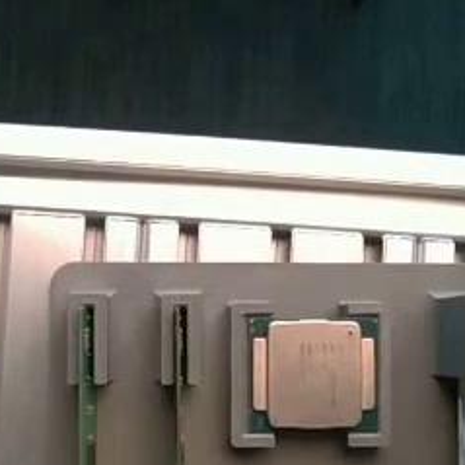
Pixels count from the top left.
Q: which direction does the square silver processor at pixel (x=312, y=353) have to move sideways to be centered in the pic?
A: Left
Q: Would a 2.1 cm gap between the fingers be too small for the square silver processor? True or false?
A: True
